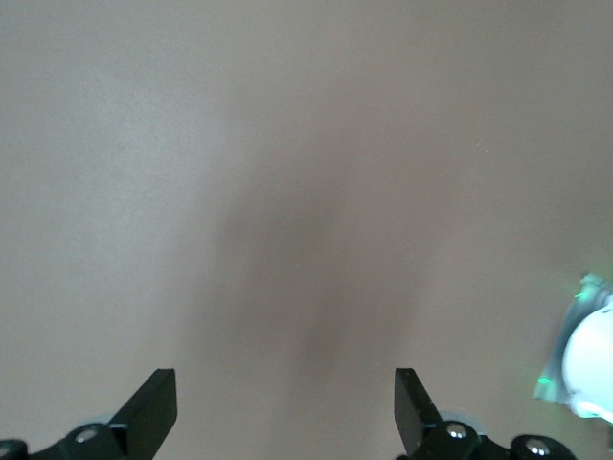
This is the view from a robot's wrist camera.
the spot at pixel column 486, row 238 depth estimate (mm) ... 462
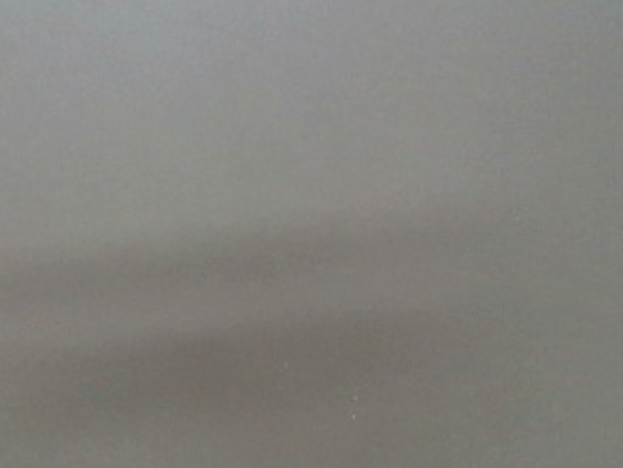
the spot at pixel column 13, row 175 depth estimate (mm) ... 582
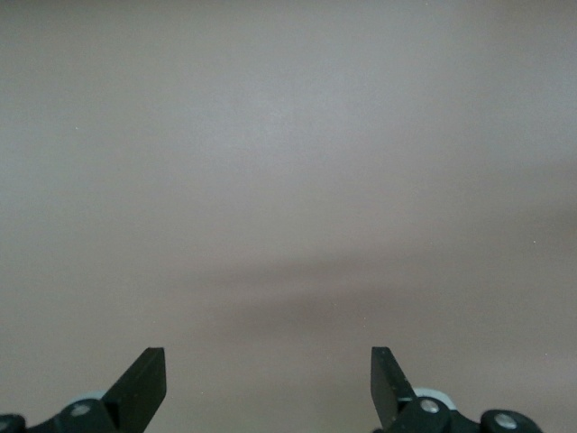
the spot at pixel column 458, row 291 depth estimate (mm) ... 642
